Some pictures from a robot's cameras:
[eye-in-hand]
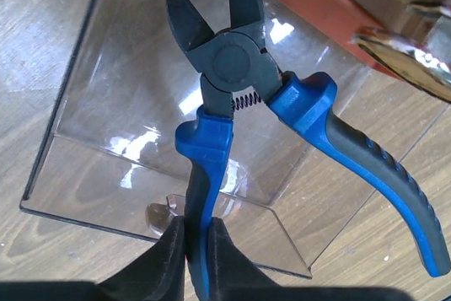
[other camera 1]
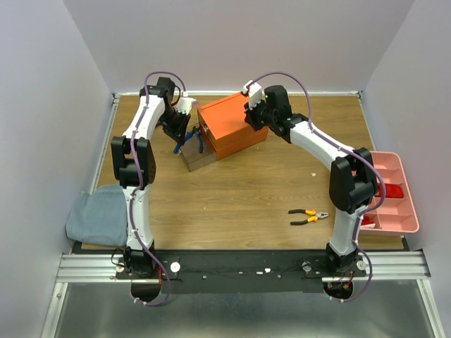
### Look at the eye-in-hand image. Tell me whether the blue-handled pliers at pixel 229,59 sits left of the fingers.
no

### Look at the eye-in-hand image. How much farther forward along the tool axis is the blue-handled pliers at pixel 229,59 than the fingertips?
0.9 cm

